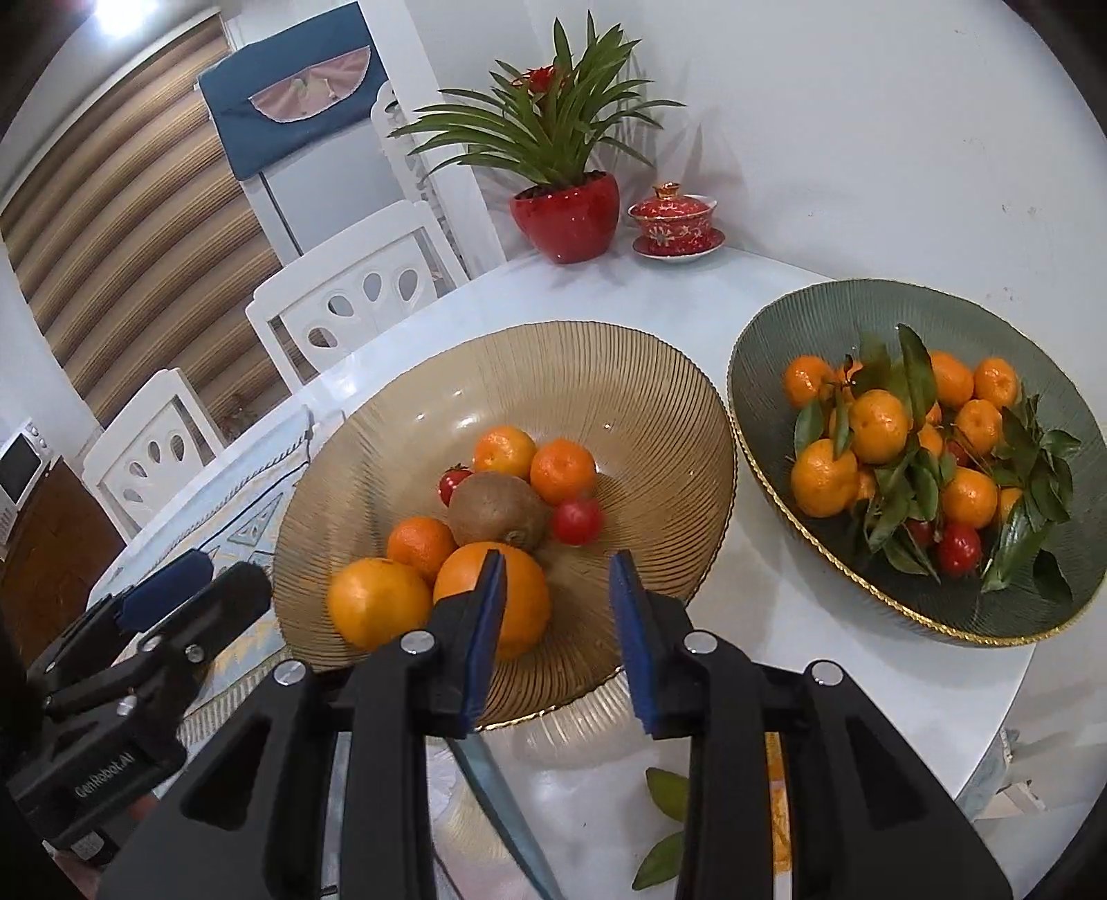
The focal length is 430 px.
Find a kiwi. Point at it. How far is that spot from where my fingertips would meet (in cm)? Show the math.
Where the fingertips would meet: pixel (557, 575), depth ≈ 12.9 cm
Kiwi: pixel (490, 504), depth ≈ 22.9 cm
Forward = object depth - fingertip depth = 22.9 - 12.9 = 10.0 cm
Right of the fingertips ≈ -3.6 cm
Down from the fingertips ≈ -1.1 cm
Total distance = √(forward² + right² + down²) = √(10.0² + (-3.6)² + (-1.1)²) = 10.7 cm
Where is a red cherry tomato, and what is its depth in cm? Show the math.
Location: (578, 520)
Opposite edges: (550, 527), (603, 518)
Size in pixels = √((603 - 550)² + (527 - 518)²) = 54 px
Real size ≈ 3.0 cm
Depth = focal length × real size / size in pixels = 430 × 3.0 / 54 = 23.9 cm
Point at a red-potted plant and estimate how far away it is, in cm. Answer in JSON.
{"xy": [540, 126], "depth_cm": 41.5}
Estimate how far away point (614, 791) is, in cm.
15.0
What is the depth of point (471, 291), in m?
0.607
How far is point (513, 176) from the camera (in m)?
0.581
